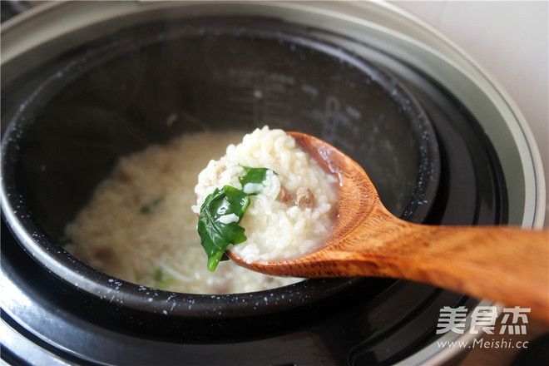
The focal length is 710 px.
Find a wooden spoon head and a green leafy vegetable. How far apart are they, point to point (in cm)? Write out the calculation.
Wooden spoon head: at (345, 205), depth ~ 29.8 cm
Green leafy vegetable: at (227, 215), depth ~ 27.9 cm
Gap in the image plane ~ 4.8 cm
Depth gap = 29.8 - 27.9 = 1.9 cm
Straight-line distance = sqrt(gap in the image plane**2 + depth gap**2) = sqrt(4.8**2 + 1.9**2) = 5.2 cm
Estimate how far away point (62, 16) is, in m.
0.386
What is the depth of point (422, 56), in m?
0.371
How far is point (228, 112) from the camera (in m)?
0.428
